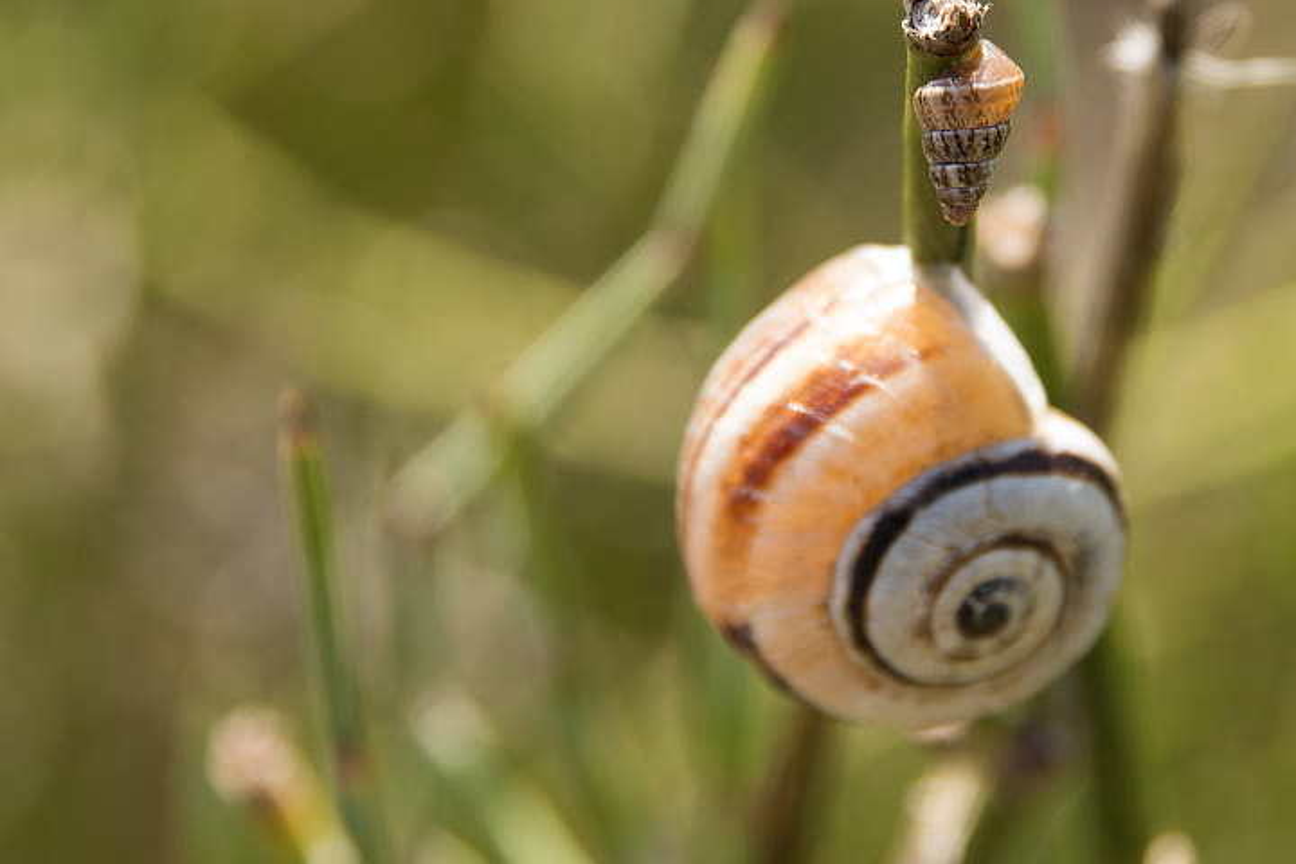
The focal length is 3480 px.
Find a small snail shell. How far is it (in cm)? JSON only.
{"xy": [897, 499], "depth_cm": 10.3}
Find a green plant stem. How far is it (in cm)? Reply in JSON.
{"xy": [1118, 317], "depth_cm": 11.5}
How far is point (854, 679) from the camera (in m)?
0.105
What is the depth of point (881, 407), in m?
0.102
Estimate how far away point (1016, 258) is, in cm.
11.0
